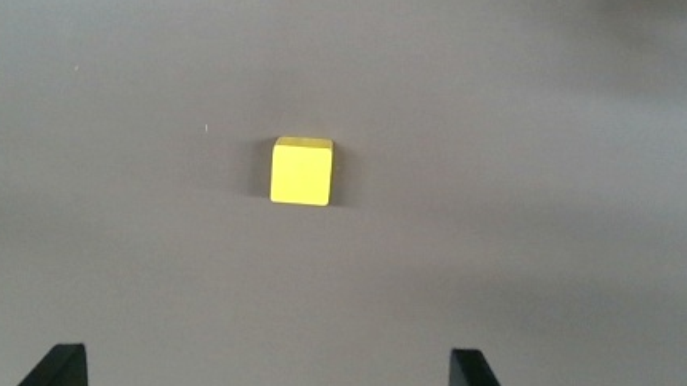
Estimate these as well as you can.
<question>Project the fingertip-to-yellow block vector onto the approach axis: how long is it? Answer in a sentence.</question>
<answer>Only counting the approach direction, the yellow block is forward of the fingertip plane by 13.8 inches.</answer>
